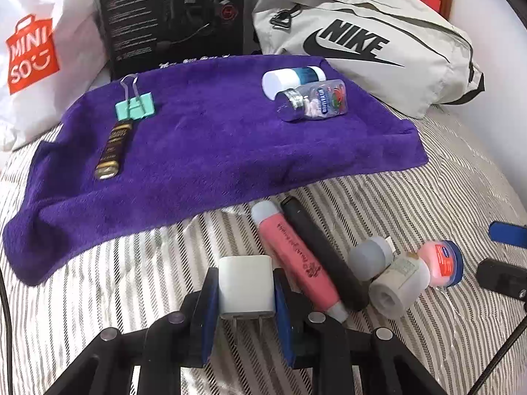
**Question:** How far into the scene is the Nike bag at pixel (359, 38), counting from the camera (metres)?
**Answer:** 0.207 metres or so.

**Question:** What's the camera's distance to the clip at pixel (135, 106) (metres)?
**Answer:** It's 0.204 metres away.

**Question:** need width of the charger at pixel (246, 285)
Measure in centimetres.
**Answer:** Maybe 2.5 centimetres.

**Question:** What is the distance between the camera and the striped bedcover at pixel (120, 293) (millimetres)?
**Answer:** Around 119 millimetres.

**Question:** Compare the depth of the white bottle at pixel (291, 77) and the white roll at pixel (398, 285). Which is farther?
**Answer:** The white bottle is further.

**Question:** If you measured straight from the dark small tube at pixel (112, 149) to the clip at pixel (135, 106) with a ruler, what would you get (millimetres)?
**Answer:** Around 67 millimetres, point to point.

